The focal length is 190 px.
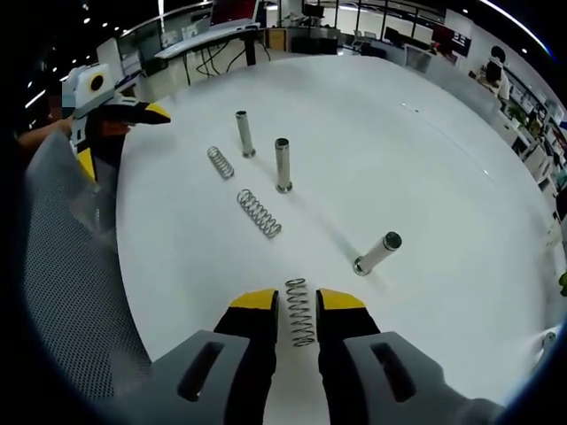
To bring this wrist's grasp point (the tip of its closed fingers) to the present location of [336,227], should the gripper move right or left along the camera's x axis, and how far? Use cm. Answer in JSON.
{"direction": "right", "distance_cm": 3.6}

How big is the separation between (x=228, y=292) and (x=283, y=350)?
0.062 metres

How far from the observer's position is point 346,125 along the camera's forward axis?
25.4 centimetres

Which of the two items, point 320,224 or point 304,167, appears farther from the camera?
point 304,167

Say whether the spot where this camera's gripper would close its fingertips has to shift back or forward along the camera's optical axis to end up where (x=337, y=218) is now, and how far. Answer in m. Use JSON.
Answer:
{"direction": "forward", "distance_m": 0.042}

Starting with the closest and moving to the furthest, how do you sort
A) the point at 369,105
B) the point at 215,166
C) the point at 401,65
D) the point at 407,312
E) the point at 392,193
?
the point at 407,312
the point at 392,193
the point at 215,166
the point at 369,105
the point at 401,65

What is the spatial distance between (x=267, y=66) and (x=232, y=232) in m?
0.547

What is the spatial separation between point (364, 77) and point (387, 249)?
0.545 metres

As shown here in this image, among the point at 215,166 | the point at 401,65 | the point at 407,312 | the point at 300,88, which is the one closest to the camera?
the point at 407,312

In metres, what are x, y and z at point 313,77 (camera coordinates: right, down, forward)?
(0.056, -0.329, 0.385)

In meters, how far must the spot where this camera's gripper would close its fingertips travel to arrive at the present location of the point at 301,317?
0.018

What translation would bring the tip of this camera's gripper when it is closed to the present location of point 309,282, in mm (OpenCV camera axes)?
(10, -5, 11)

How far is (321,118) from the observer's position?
26.3cm

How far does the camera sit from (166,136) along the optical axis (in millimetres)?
255

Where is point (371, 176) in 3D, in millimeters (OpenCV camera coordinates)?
(91, -36, 196)

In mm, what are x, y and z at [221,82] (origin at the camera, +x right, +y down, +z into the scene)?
(-183, -332, 388)

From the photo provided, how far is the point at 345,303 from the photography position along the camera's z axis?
0.279 ft

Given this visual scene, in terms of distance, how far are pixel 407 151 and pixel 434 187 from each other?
0.067 meters

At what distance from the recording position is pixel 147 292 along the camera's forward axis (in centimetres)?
12.4

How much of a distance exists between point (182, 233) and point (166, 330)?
9.5cm

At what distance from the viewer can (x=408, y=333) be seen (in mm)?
106

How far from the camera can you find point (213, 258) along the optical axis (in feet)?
0.479

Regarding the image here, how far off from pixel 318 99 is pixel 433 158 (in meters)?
0.226

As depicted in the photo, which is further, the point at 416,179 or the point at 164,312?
the point at 416,179

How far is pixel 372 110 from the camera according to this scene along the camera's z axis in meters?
0.291

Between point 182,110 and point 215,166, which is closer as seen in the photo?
point 215,166

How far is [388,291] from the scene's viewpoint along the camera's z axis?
128 millimetres
